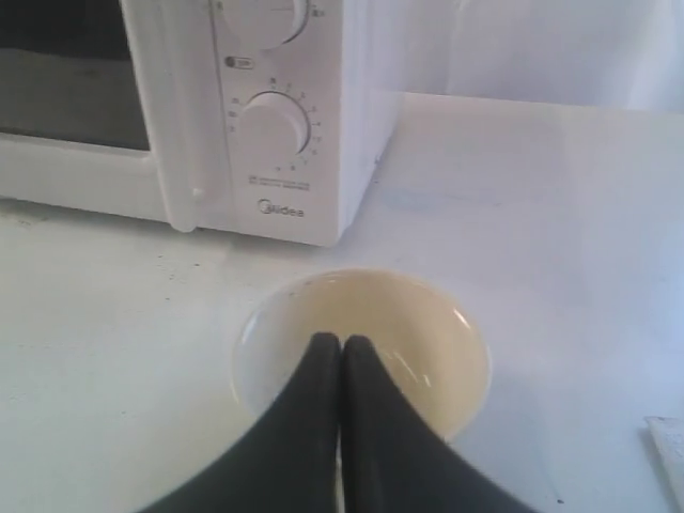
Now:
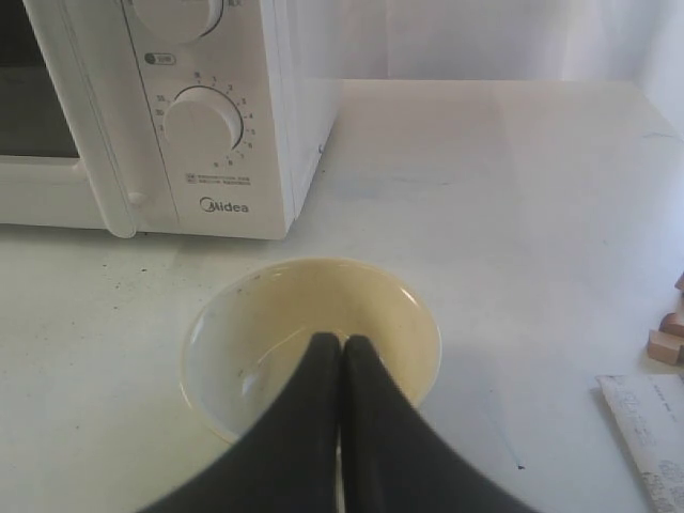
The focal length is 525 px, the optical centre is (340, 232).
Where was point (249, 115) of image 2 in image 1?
[317, 123]
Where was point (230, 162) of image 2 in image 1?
[292, 167]
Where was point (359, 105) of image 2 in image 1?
[417, 118]
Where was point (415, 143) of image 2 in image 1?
[471, 162]
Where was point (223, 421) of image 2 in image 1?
hidden
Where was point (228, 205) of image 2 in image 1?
[284, 209]
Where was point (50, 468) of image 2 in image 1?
[99, 447]
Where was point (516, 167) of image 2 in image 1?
[576, 195]
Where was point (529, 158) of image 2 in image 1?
[590, 188]
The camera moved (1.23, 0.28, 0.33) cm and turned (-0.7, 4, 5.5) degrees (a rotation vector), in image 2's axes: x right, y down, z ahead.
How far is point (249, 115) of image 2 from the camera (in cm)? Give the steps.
In image 1: (317, 123)
Lens distortion: small
Without the rotation = (317, 123) rotated by (0.7, -4, -5.5) degrees = (269, 120)
Parallax in x = 269 - 249 = 20 px
Pixels from centre = 269 - 340 = -71 px
Depth = (focal length * move right - pixels from centre * move ahead) / parallax = (525 * 1.23 - (-71) * 0.33) / 20 = (645.75 - (-23.43)) / 20 = 669.18 / 20 = 33.5 cm
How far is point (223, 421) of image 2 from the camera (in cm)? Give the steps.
In image 1: hidden, so can't triangulate
Estimated depth ~ 26.7 cm
